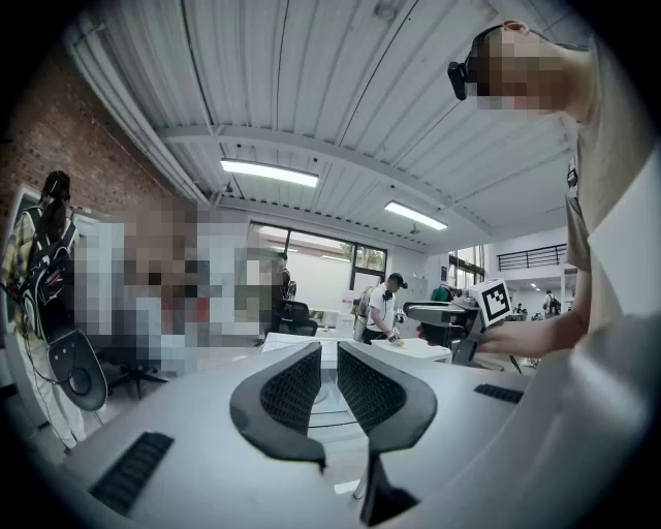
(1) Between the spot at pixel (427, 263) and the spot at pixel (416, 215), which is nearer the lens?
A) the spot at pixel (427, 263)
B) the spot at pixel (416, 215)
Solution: B
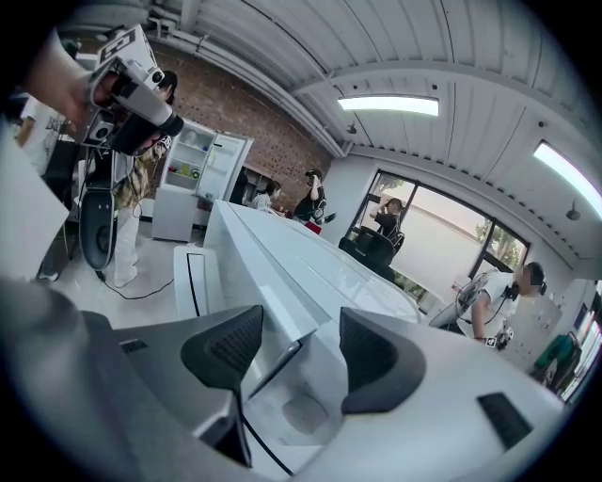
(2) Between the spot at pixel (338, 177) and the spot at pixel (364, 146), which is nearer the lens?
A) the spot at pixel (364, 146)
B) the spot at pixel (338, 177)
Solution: A
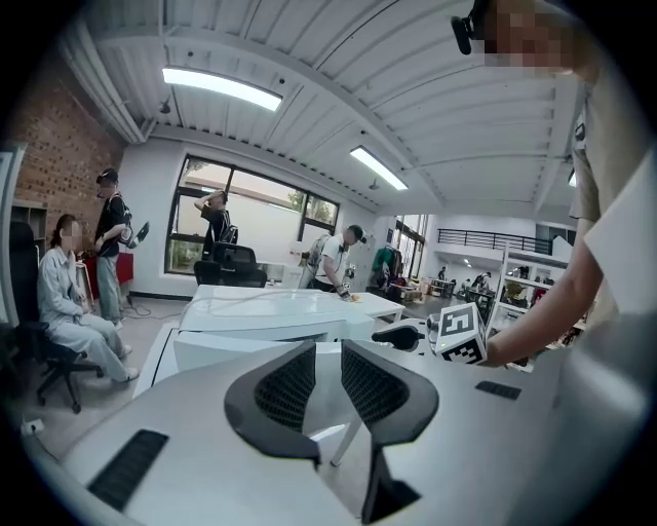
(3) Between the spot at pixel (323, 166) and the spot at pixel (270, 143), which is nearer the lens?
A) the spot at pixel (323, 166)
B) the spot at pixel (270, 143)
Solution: B
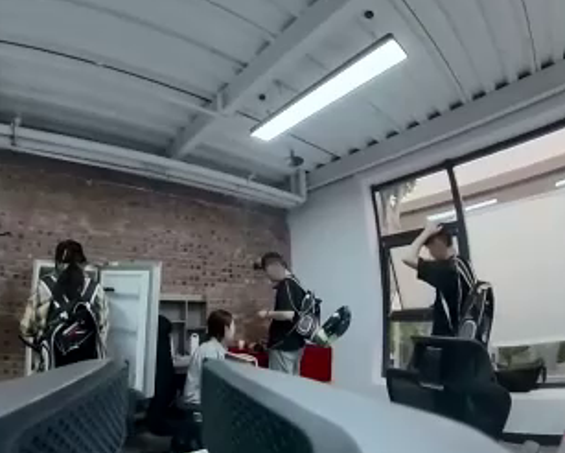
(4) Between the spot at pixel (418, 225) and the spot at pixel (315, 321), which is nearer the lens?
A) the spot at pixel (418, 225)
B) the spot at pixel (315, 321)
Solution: B
